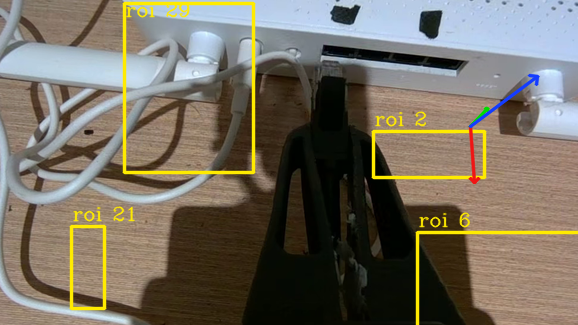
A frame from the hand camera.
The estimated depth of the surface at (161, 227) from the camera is 145 millimetres.
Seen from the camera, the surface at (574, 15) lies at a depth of 134 millimetres.
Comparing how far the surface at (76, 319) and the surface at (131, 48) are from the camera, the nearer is the surface at (76, 319).
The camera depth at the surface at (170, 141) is 156 millimetres.
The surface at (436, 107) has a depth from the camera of 161 millimetres.
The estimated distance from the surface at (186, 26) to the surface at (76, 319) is 109 millimetres.
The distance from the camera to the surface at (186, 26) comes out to 137 millimetres.
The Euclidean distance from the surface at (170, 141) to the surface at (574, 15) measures 157 millimetres.
